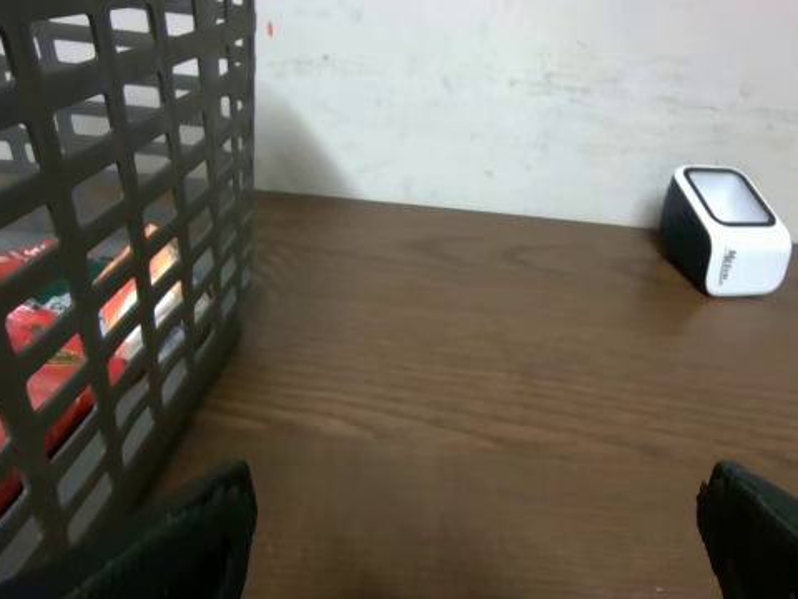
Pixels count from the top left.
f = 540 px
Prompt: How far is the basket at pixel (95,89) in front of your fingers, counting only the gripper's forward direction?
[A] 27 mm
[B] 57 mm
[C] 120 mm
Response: [C] 120 mm

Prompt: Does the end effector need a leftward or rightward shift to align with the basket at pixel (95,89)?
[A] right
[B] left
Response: [B] left

